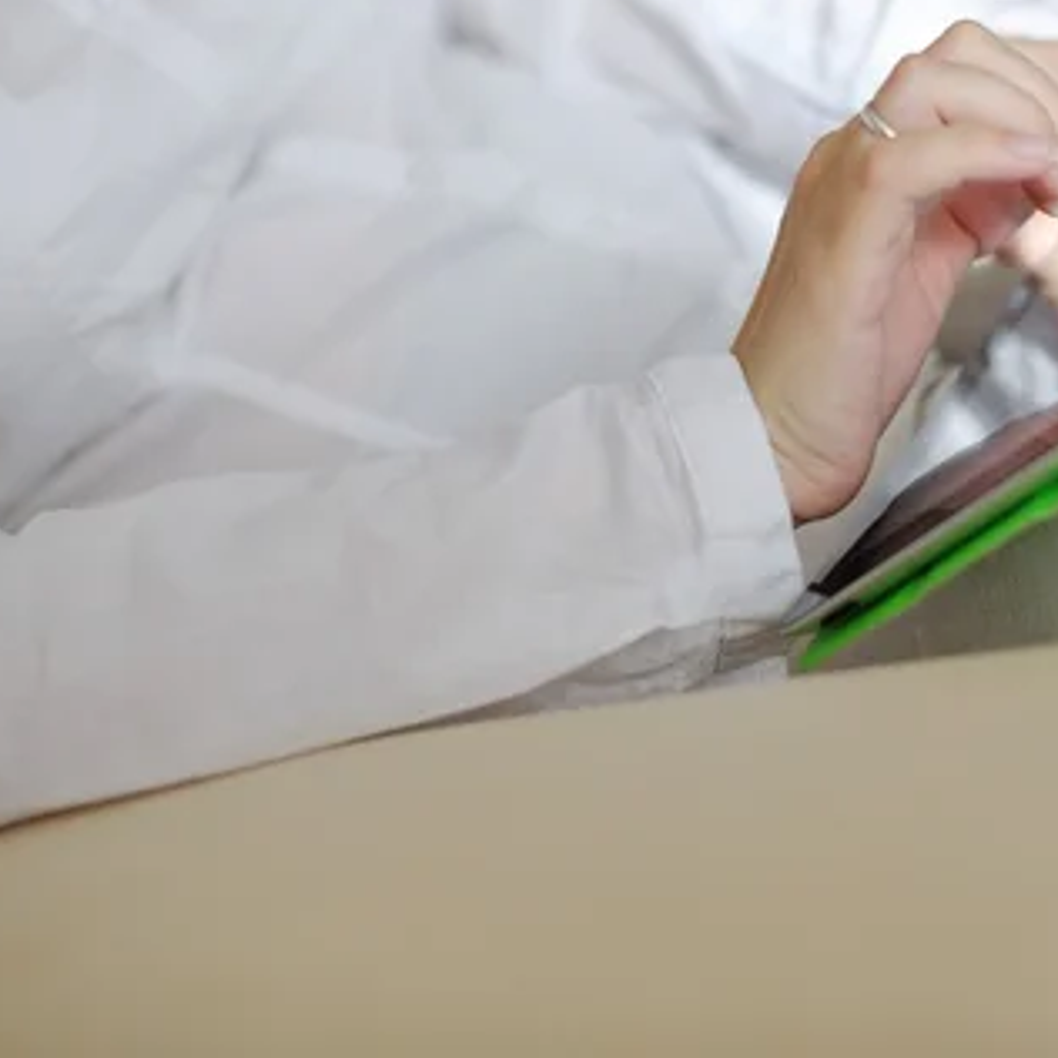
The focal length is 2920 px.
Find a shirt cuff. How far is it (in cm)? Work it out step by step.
Position in the image: (731, 487)
Edges: (698, 359), (768, 617)
Span in pixels = sqrt((768 - 698)^2 + (617 - 359)^2) = 267 px
Actual span: about 7.2 cm
Depth = focal length * actual span / span in pixels = 2920 * 7.2 / 267 = 78.7 cm
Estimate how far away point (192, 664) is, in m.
0.764
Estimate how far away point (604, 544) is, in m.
0.779
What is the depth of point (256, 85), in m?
0.999
